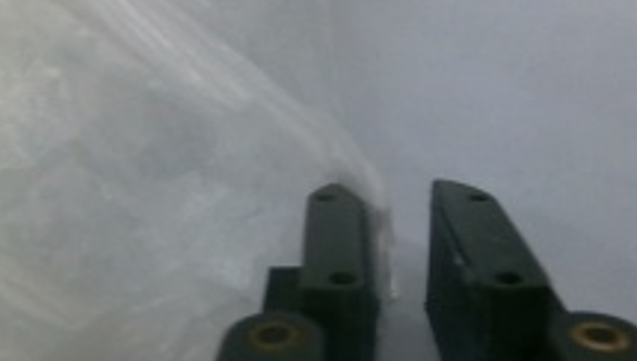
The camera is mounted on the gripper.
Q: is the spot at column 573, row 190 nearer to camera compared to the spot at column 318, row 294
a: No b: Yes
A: a
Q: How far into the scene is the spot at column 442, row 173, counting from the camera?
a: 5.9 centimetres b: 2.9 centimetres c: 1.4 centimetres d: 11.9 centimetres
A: d
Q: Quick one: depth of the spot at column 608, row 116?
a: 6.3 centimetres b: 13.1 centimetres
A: b
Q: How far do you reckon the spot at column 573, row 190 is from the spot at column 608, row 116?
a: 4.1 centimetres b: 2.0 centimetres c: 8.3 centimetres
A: b
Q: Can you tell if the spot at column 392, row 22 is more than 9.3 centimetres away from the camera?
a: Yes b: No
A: a
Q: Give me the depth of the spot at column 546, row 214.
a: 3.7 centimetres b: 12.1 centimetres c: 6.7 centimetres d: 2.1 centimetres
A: b
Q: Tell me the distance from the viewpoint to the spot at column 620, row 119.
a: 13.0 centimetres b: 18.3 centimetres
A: a
